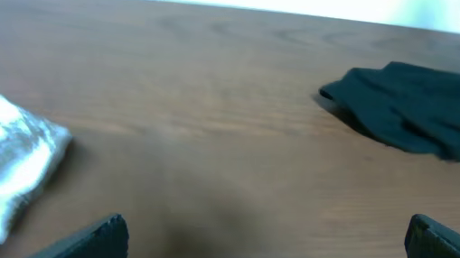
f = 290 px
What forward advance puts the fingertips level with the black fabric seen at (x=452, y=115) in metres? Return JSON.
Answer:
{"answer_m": 0.269}
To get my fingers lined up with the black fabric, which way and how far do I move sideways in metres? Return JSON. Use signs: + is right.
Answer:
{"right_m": 0.242}
